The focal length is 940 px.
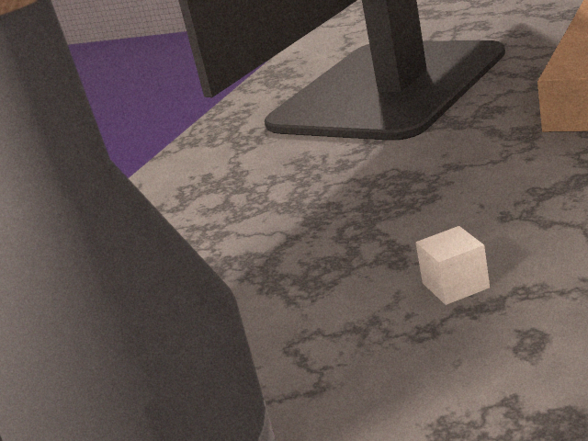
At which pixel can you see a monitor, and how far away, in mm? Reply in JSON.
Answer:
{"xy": [349, 83], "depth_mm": 932}

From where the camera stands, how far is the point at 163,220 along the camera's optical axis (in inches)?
10.05

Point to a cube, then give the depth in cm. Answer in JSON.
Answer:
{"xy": [453, 265], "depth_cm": 56.7}

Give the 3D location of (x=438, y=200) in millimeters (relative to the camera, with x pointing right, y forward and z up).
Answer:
(107, 697, 15)

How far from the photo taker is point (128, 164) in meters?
2.670

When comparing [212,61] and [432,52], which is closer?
[212,61]

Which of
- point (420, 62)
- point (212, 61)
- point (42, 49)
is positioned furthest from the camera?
point (420, 62)

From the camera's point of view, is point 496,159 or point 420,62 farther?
point 420,62

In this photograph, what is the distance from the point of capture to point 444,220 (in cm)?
66.9

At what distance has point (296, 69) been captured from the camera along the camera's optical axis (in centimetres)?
103.7

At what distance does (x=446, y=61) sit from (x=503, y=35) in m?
0.100

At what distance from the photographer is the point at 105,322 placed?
0.233 m

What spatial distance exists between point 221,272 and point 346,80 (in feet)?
1.118

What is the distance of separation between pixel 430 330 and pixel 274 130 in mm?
368

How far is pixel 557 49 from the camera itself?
794 millimetres

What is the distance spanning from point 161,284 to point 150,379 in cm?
2.5

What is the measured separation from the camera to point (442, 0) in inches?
45.31

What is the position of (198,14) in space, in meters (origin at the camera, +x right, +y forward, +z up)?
(-0.069, 0.676, 0.150)

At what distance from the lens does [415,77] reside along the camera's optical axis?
35.47 inches
